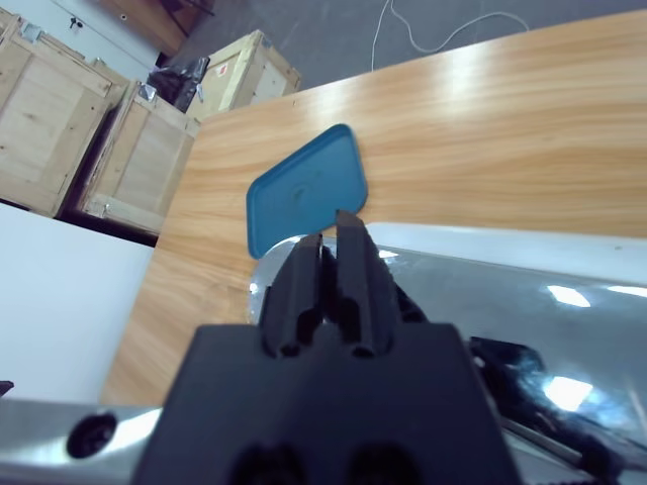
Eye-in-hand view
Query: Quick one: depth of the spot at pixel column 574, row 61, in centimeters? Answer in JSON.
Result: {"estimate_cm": 29.5}
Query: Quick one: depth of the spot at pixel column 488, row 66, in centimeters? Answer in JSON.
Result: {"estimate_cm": 34.7}
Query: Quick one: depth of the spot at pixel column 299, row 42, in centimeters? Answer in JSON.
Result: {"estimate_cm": 201.3}
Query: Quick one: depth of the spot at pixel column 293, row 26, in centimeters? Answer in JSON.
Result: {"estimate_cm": 211.0}
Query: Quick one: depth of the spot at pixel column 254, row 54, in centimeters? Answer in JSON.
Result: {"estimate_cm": 127.7}
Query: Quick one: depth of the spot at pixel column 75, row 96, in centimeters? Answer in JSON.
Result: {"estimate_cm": 99.0}
